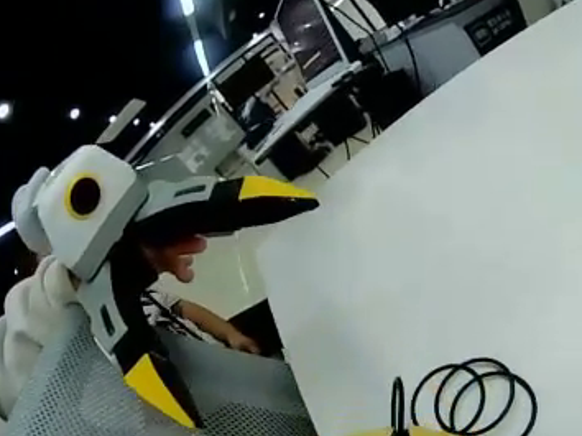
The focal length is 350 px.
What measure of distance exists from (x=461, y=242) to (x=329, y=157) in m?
3.644

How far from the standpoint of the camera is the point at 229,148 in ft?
17.752

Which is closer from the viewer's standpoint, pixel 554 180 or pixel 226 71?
pixel 554 180

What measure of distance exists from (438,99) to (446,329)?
455 mm

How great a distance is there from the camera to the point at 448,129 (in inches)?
15.81

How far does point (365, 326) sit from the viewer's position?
0.788ft

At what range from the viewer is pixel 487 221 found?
0.738ft

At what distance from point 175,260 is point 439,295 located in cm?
19.7

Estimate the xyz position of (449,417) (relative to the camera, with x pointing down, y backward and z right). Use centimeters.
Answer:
(9.8, -13.8, 7.4)

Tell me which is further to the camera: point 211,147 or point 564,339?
point 211,147

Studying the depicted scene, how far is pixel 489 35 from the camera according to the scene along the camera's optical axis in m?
1.657

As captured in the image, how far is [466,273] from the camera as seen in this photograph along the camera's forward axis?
203 millimetres

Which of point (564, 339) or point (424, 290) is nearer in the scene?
point (564, 339)

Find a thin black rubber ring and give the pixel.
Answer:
(397, 403)

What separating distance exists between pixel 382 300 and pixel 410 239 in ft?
0.210

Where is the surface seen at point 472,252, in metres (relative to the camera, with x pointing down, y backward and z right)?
(0.022, -0.213, 0.123)

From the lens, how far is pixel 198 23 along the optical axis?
387.1cm

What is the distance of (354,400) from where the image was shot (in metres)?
0.195
